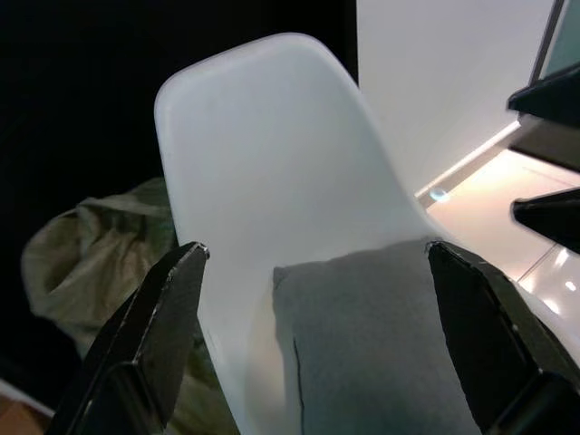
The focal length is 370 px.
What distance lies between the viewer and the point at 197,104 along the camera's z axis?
0.445 m

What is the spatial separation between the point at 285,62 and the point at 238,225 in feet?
0.730

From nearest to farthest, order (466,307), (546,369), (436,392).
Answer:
1. (546,369)
2. (466,307)
3. (436,392)

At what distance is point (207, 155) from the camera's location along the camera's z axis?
0.455 m

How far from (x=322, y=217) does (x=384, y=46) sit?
45.7cm

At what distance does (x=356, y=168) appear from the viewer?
21.63 inches

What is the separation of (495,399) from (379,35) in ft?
2.675

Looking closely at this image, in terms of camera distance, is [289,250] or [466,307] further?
[289,250]

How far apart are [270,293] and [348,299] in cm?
12.6

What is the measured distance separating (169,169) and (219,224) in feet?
0.306

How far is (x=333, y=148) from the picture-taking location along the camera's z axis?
53.2 centimetres

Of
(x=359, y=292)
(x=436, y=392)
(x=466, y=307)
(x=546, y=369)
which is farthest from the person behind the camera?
(x=359, y=292)

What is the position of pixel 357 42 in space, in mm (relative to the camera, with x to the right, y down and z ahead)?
(130, -346, 739)

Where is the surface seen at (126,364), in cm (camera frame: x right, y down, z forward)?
(-2.9, 2.7, 6.5)

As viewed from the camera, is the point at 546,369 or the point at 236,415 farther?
the point at 236,415

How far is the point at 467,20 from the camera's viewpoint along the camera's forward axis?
2.979ft

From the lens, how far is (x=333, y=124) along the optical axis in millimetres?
522

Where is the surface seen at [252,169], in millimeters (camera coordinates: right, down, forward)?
(-53, -60, 492)

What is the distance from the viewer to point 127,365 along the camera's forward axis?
0.215 ft

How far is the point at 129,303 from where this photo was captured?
77 mm

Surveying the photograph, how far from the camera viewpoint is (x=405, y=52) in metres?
0.836

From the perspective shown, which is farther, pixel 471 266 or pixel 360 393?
pixel 360 393

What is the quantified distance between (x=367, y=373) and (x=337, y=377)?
0.122ft
